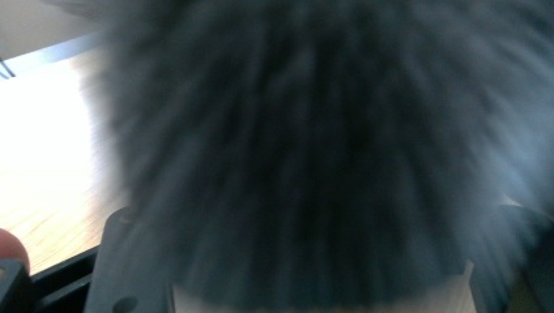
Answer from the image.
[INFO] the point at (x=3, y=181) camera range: 24.6 cm
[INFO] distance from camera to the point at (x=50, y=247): 19.8 cm
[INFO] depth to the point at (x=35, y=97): 34.6 cm
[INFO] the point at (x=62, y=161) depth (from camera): 26.2 cm
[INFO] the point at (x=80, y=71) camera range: 39.1 cm
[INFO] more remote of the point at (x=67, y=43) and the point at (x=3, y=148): the point at (x=67, y=43)
